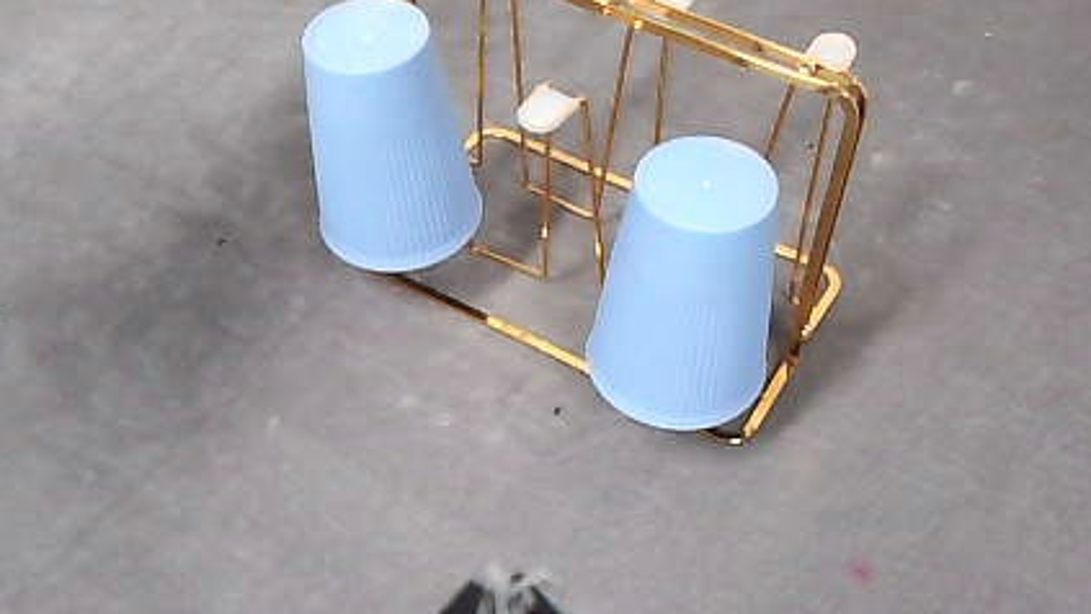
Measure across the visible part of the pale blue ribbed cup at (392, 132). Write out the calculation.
Physical size ~ 6.6 cm
Endpoints: (314, 141), (460, 126)
Size in the image = sqrt((460 - 314)**2 + (141 - 126)**2) = 147 px
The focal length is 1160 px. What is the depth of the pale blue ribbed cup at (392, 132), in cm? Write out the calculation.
Distance from the camera = focal length * physical size / size in the image = 1160 * 6.6 / 147 = 52.1 cm
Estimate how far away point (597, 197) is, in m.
0.592
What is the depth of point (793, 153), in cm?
66.8
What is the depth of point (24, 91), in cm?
70.5
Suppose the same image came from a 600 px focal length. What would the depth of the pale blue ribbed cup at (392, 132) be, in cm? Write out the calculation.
Distance from the camera = focal length * physical size / size in the image = 600 * 6.6 / 147 = 26.9 cm
